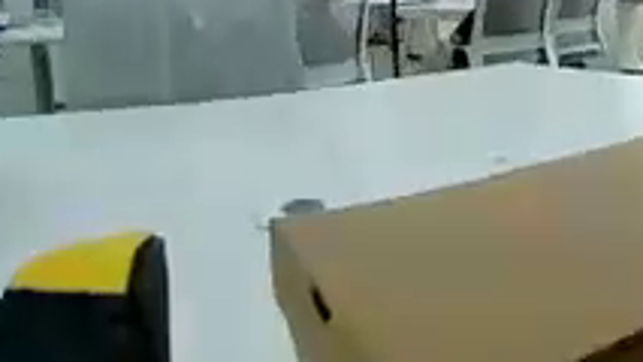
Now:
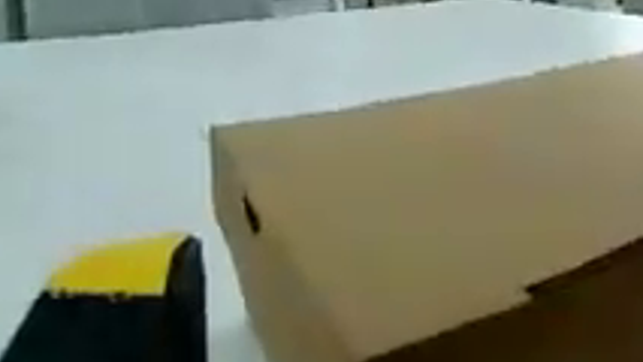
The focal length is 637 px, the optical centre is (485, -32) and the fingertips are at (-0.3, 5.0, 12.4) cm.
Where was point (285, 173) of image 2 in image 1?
[348, 262]
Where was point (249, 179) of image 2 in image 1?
[313, 269]
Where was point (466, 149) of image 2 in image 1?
[519, 238]
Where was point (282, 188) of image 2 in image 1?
[347, 276]
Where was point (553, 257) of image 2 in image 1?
[594, 334]
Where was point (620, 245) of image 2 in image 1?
out of view
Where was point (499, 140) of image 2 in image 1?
[549, 228]
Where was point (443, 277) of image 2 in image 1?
[511, 358]
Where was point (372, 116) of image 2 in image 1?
[429, 202]
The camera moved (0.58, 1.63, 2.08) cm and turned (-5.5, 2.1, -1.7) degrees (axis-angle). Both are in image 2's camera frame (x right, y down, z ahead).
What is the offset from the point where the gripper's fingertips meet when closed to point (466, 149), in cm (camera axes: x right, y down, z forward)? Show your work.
Match in image 1: (519, 238)
Lens distortion: too large to triangulate
Depth by eye ≈ 20.6 cm
Right of the camera = (x - centre x) × depth / focal length = (466 - 485) × 20.6 / 637 = -0.6 cm
Down from the camera = (y - centre y) × depth / focal length = (149 - (-32)) × 20.6 / 637 = 5.9 cm
Offset = (right, down, depth) - fingertips = (-0.6, 5.9, 20.6) - (-0.3, 5.0, 12.4) = (-0.3, 0.9, 8.2) cm
If I closed now, would that point be between the fingertips? no
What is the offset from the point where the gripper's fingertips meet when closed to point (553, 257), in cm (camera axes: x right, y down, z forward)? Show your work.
Match in image 1: (594, 334)
Lens distortion: too large to triangulate
Depth by eye ≈ 13.5 cm
Right of the camera ≈ 1.6 cm
Down from the camera ≈ 6.6 cm
Offset = (right, down, depth) - fingertips = (1.6, 6.6, 13.5) - (-0.3, 5.0, 12.4) = (1.9, 1.6, 1.1) cm
If I closed now, would that point be between the fingertips? maybe
